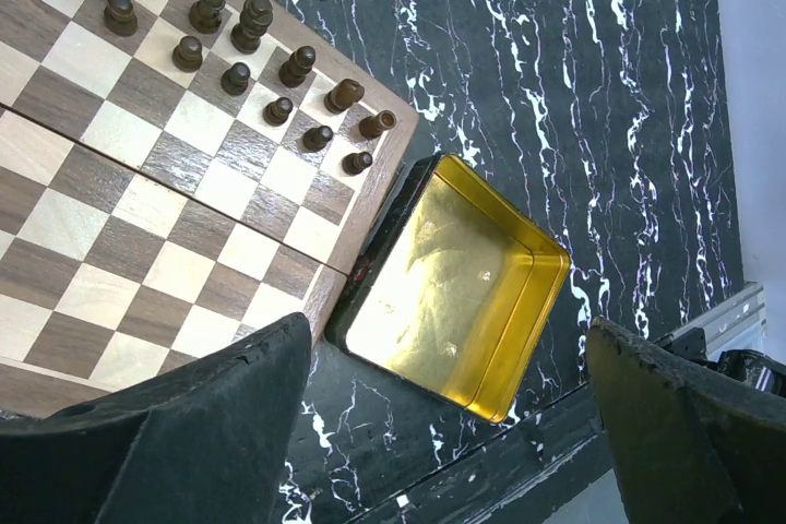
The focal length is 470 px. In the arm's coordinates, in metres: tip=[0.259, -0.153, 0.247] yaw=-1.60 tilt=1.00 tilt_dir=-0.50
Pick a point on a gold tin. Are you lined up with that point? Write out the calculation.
Gold tin: pixel (457, 277)
Spot straight below the gripper: (272, 285)
Offset right in the image ~ 0.170 m
Offset up in the image ~ 0.000 m
Image right, in the arm's axes = (cos(yaw), sin(yaw)) = (cos(-1.60), sin(-1.60)) = (-0.029, -1.000)
Image up, in the arm's axes = (-sin(yaw), cos(yaw)) = (1.000, -0.029)
Move = offset right * image right + offset up * image up = 0.170 * (-0.029, -1.000) + 0.000 * (1.000, -0.029) = (-0.005, -0.170) m
New position = tip + move = (0.259, -0.153) + (-0.005, -0.170) = (0.254, -0.323) m
Length of the move = sqrt((-0.005)**2 + (-0.170)**2) = 0.170 m
Lined up (within 0.02 m)? 0.170 >= 0.02, so no
